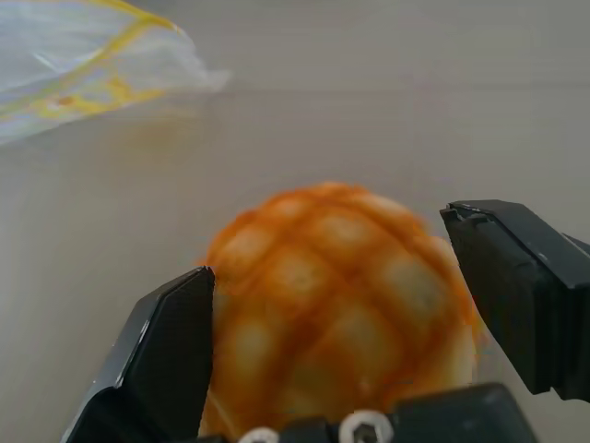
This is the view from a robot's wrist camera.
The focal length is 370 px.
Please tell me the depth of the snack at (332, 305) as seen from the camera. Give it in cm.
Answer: 8.6 cm
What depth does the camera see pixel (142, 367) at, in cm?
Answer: 6.5 cm
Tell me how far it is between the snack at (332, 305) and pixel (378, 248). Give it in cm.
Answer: 1.8 cm
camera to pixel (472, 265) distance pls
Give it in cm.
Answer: 8.0 cm
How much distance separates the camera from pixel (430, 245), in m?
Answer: 0.095 m
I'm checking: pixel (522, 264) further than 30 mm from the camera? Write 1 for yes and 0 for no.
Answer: 1
